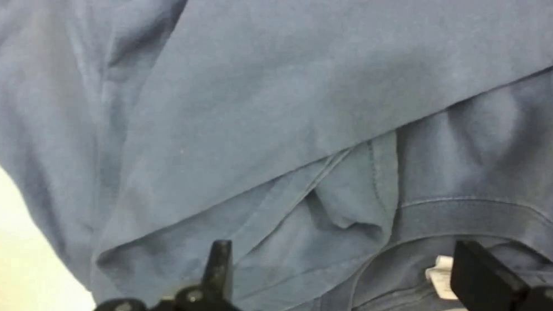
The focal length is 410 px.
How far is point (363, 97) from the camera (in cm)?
20.9
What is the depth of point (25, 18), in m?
0.23
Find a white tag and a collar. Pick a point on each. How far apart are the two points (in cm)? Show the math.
White tag: pixel (440, 281), depth ≈ 24.2 cm
Collar: pixel (477, 213), depth ≈ 24.3 cm
Gap in the image plane ≈ 4.6 cm
Depth gap = 24.3 − 24.2 = 0.1 cm
Distance = √(gap in the image plane² + depth gap²) = √(4.6² + 0.1²) = 4.6 cm
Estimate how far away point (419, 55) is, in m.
0.22
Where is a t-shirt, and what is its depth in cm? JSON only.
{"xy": [266, 100], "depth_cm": 20.6}
